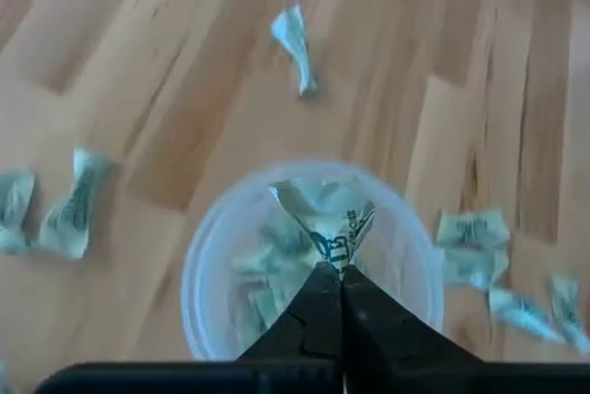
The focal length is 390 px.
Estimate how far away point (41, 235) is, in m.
0.20
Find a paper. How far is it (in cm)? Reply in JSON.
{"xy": [1, 190], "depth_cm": 20.5}
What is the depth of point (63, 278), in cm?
20.4
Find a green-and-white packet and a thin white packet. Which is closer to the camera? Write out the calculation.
Green-and-white packet: pixel (66, 226), depth ≈ 20.5 cm
Thin white packet: pixel (563, 287), depth ≈ 28.7 cm
Compare the depths: 20.5 < 28.7
Closer to the camera: green-and-white packet
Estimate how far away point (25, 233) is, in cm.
20.4
